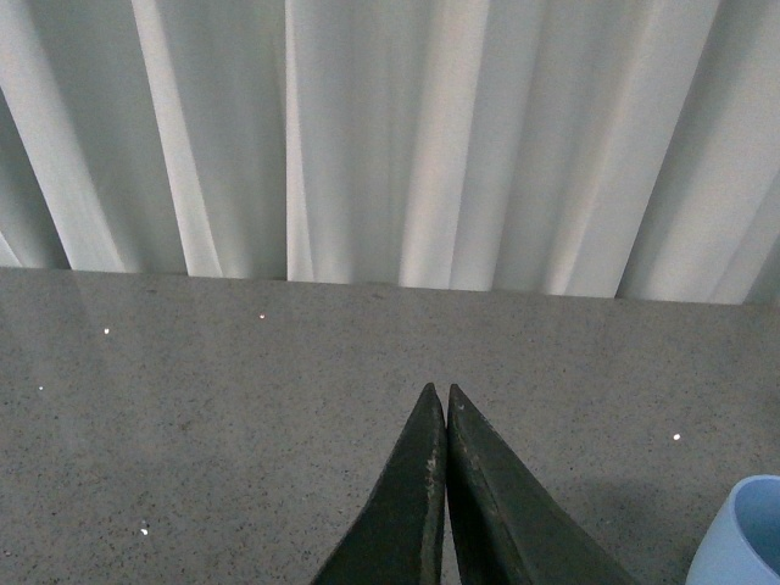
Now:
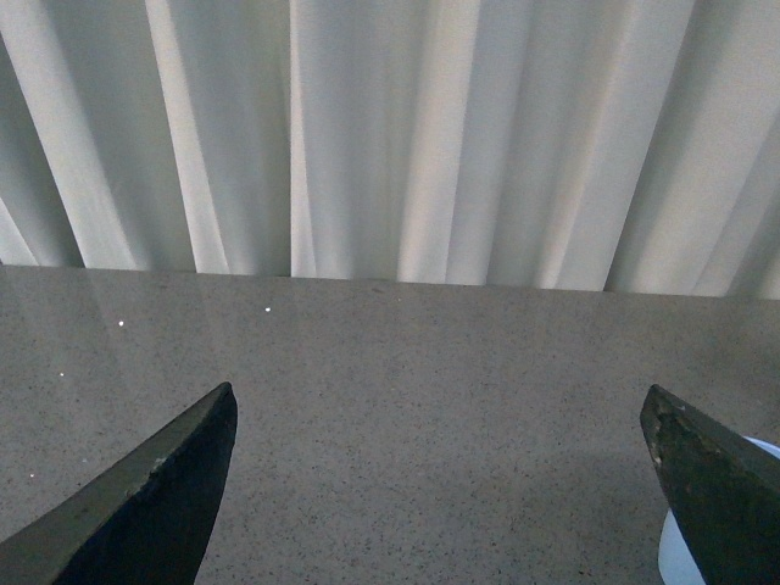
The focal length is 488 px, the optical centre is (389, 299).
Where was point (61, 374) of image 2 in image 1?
[40, 388]
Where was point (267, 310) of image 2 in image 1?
[261, 317]
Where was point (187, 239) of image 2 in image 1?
[177, 240]
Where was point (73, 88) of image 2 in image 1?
[53, 80]
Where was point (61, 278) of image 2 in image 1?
[45, 281]
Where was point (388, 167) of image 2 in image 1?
[389, 166]
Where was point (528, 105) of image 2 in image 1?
[540, 101]
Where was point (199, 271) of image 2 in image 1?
[190, 274]
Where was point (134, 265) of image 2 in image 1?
[122, 267]
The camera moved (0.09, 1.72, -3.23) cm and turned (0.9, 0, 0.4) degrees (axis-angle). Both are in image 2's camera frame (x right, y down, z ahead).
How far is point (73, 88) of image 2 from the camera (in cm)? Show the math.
In image 1: (53, 80)
Lens distortion: small
Corrected for the turn = (53, 80) rotated by (-0.9, 0, -0.4) degrees = (54, 91)
Parallax in x = 54 − 73 = -19 px
Pixels from centre = 54 − 389 = -335 px
Depth = (focal length × move right − pixels from centre × move ahead) ÷ parallax = (488 × 0.09 − (-335) × (-3.23)) ÷ (-19) = (43.92 − 1082.05) ÷ (-19) = -1038.13 ÷ (-19) = 54.6 cm
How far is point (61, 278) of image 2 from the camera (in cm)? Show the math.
In image 1: (45, 281)
Lens distortion: small
Corrected for the turn = (45, 281) rotated by (-0.9, 0, -0.4) degrees = (45, 291)
Parallax in x = 45 − 61 = -16 px
Pixels from centre = 45 − 389 = -344 px
Depth = (focal length × move right − pixels from centre × move ahead) ÷ parallax = (488 × 0.09 − (-344) × (-3.23)) ÷ (-16) = (43.92 − 1111.12) ÷ (-16) = -1067.2 ÷ (-16) = 66.7 cm
